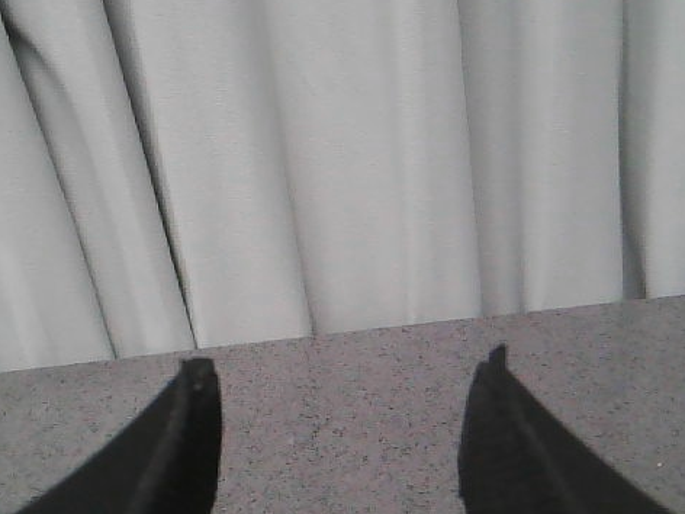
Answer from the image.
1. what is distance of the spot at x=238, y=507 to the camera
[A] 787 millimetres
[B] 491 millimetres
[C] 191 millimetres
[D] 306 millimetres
B
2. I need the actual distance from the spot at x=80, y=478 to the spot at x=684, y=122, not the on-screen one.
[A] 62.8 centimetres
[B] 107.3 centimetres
A
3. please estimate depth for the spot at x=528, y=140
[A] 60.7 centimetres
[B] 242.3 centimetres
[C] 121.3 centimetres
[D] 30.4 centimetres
A
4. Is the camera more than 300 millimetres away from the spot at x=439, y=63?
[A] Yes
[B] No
A
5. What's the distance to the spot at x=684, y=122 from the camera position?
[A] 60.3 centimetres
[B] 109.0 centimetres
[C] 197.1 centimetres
A
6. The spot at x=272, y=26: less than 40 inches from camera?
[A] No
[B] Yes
B
